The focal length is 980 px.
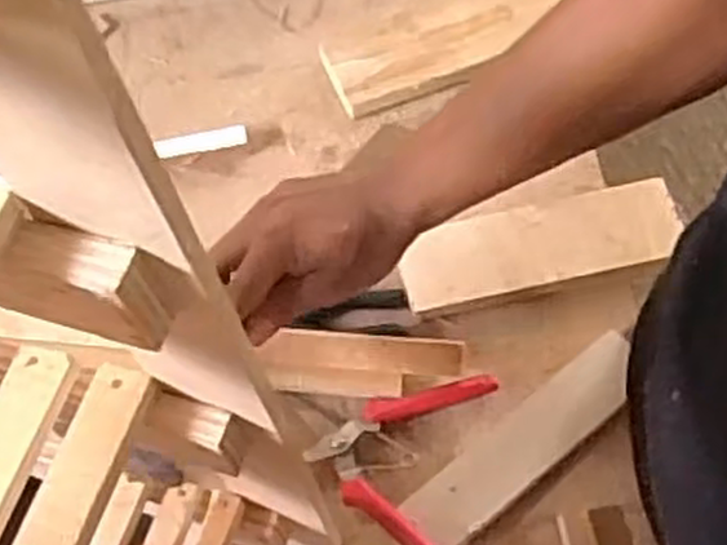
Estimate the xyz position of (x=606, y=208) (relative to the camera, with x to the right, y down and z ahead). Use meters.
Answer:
(0.188, -0.049, 0.775)

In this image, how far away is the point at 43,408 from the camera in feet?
1.449

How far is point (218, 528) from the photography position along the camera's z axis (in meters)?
0.584

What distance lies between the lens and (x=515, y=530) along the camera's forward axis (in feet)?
2.186

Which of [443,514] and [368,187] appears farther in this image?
[443,514]

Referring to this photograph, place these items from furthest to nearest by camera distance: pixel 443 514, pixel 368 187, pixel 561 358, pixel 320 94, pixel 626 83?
1. pixel 320 94
2. pixel 561 358
3. pixel 443 514
4. pixel 368 187
5. pixel 626 83

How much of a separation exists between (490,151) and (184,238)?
0.948 ft

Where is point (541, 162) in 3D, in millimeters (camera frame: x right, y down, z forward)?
(101, -62, 568)

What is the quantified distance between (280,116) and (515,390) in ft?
1.042

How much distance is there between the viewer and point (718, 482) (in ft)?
1.563

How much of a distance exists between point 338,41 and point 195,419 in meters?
0.508

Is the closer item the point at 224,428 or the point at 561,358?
the point at 224,428

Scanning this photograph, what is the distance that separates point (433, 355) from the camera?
2.324 ft

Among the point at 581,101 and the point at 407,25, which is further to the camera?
the point at 407,25

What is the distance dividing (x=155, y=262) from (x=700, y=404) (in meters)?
0.306

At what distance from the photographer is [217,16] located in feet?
3.023

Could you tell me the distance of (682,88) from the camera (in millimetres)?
526

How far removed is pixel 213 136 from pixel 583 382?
0.363 metres

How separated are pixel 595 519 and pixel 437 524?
11.0 centimetres

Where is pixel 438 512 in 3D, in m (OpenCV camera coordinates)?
(0.051, 0.163, 0.663)

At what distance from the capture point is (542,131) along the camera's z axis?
0.551 meters

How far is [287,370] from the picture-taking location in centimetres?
72.2

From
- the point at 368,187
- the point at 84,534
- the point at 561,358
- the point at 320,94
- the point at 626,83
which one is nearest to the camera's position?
the point at 84,534
